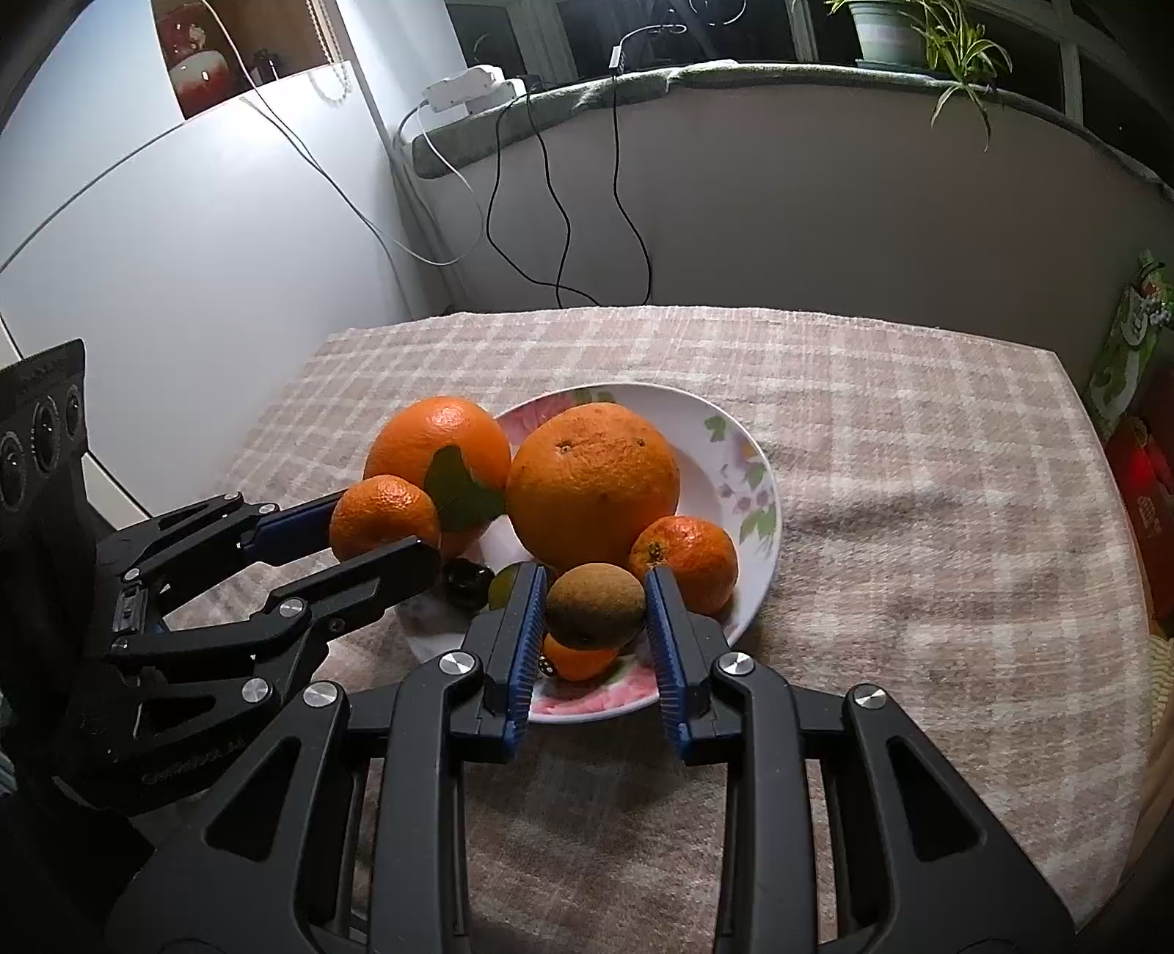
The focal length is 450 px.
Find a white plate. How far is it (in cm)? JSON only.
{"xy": [727, 478], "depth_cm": 19.9}
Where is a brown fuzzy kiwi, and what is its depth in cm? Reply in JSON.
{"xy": [596, 601], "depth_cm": 11.4}
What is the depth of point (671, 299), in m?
0.649
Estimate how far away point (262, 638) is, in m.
0.084
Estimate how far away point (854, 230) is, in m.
0.454
